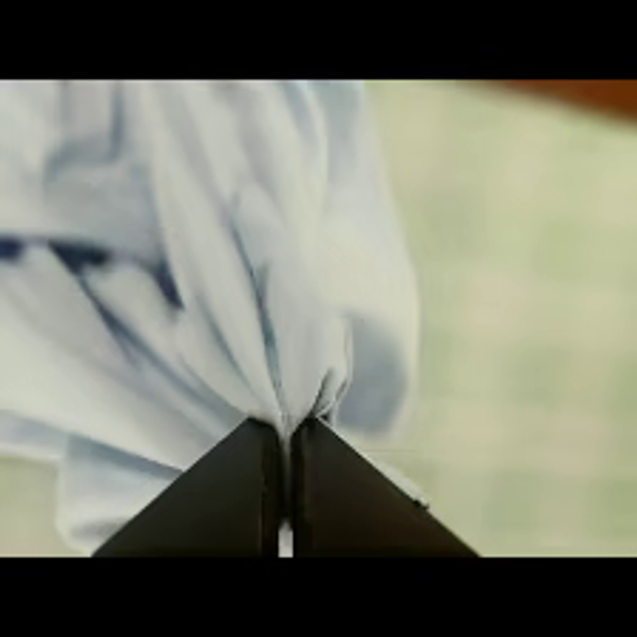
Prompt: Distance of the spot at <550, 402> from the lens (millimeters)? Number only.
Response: 437

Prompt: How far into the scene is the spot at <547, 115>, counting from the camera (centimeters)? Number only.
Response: 40.9

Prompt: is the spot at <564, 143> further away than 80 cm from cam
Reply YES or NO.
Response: NO.

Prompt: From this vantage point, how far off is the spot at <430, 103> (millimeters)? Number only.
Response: 386

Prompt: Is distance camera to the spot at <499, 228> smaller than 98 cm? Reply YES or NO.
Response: YES.

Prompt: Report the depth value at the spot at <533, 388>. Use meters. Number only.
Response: 0.433

